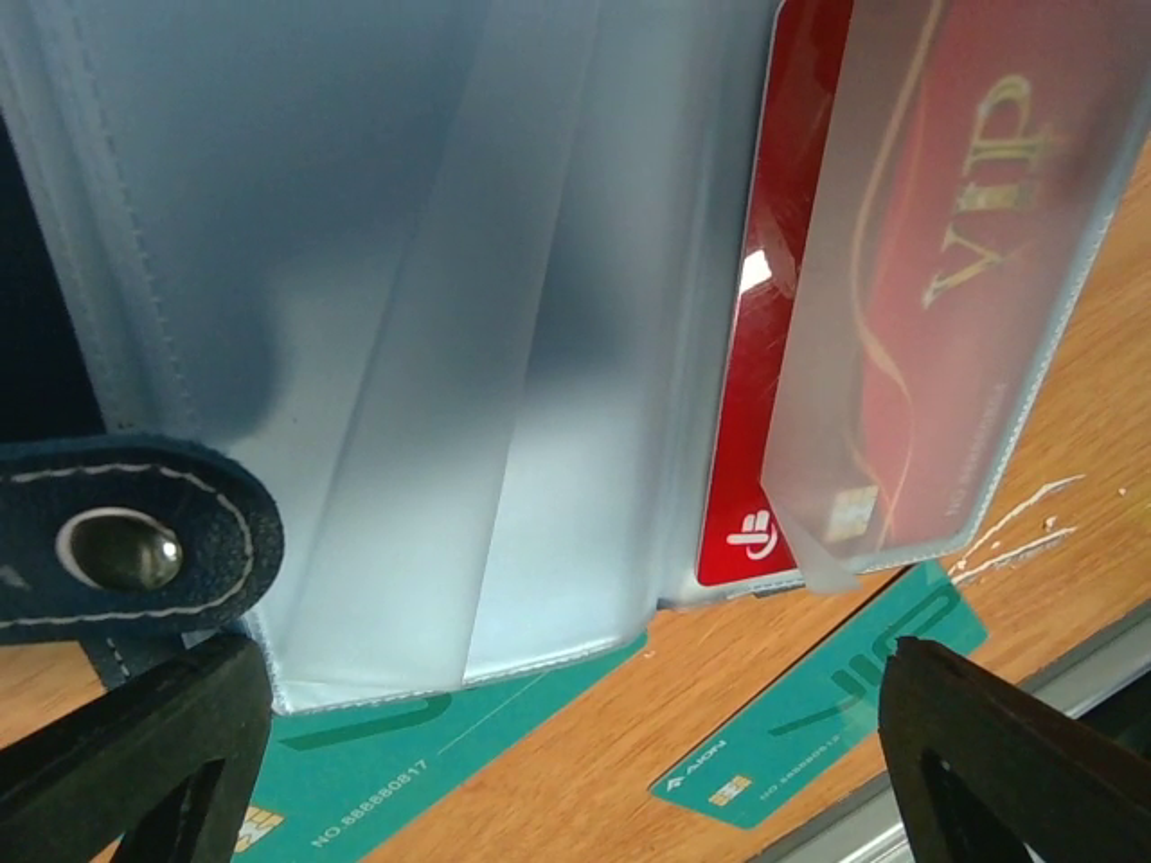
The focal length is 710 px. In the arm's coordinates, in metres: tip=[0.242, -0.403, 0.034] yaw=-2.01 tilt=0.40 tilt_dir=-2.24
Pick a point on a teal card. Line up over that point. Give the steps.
Teal card: pixel (817, 711)
Where the gripper would land: (546, 618)
Error right in the image ~ 0.073 m
Error up in the image ~ -0.072 m
Image right, in the arm's axes = (cos(yaw), sin(yaw)) = (cos(-2.01), sin(-2.01)) = (-0.425, -0.905)
Image up, in the arm's axes = (-sin(yaw), cos(yaw)) = (0.905, -0.425)
Move = error right * image right + error up * image up = 0.073 * (-0.425, -0.905) + (-0.072) * (0.905, -0.425) = (-0.096, -0.035) m
New position = tip + move = (0.242, -0.403) + (-0.096, -0.035) = (0.146, -0.438) m
Length of the move = sqrt((-0.096)**2 + (-0.035)**2) = 0.102 m
Lined up before moving (within 0.02 m)? 0.102 >= 0.02, so no
